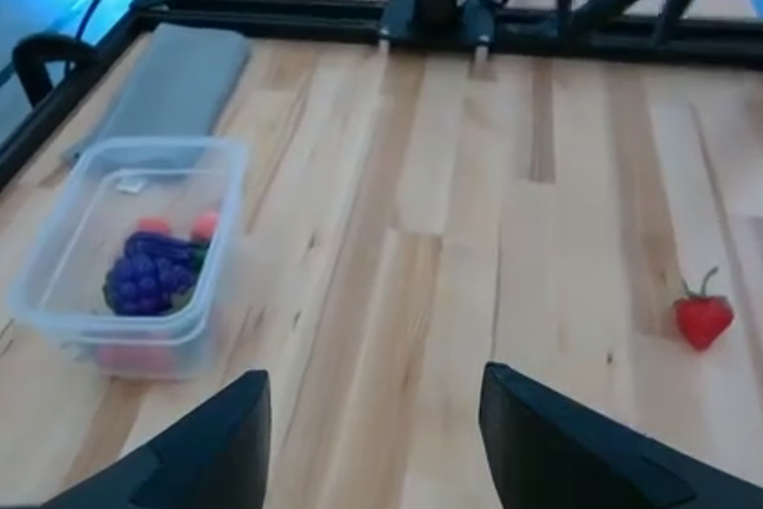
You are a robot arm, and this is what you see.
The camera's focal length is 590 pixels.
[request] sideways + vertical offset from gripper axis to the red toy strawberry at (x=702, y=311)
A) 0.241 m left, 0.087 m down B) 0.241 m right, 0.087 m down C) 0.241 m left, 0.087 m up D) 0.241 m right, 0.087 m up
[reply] B) 0.241 m right, 0.087 m down
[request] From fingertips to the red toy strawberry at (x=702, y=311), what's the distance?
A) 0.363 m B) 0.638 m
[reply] A) 0.363 m
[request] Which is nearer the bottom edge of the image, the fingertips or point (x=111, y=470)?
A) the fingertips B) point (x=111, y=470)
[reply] B) point (x=111, y=470)
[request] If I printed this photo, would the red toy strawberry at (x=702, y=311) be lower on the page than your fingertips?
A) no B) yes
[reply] A) no
